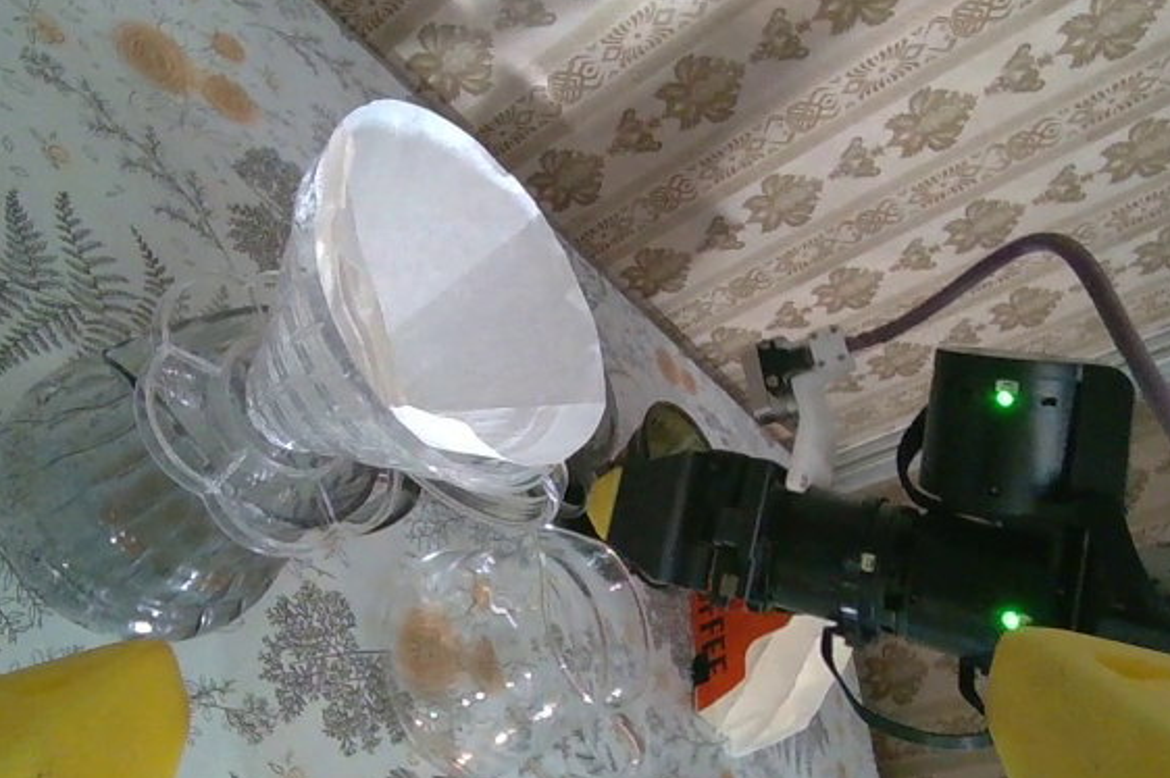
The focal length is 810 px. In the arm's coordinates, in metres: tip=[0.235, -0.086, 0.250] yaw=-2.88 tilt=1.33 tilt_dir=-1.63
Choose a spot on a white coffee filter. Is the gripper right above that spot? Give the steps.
White coffee filter: at (461, 321)
Spot straight below the gripper: below the image
Gap right in the image: about 0.050 m
Gap up in the image: about 0.149 m
Image right, in the arm's axes = (cos(yaw), sin(yaw)) = (cos(-2.88), sin(-2.88)) = (-0.966, -0.259)
Image up, in the arm's axes = (-sin(yaw), cos(yaw)) = (0.259, -0.966)
Move = gap right * image right + gap up * image up = 0.050 * (-0.966, -0.259) + 0.149 * (0.259, -0.966) = (-0.010, -0.157) m
Target = tip + move = (0.235, -0.086) + (-0.010, -0.157) = (0.225, -0.243) m
Length of the move = sqrt((-0.010)^2 + (-0.157)^2) = 0.157 m
Lined up (within 0.02 m)? 0.157 >= 0.02, so no
